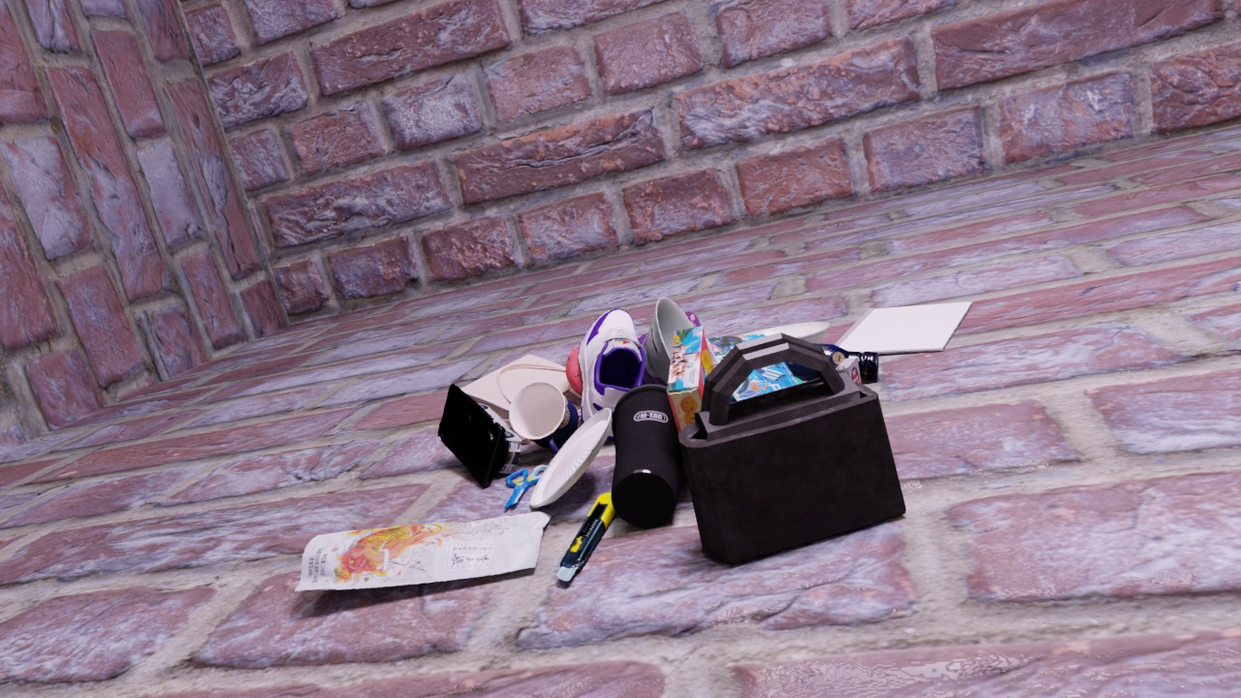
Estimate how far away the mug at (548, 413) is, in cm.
129.7
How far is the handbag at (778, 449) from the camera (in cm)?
88.2
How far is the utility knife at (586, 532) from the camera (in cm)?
97.7
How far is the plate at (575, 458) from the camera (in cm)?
112.4
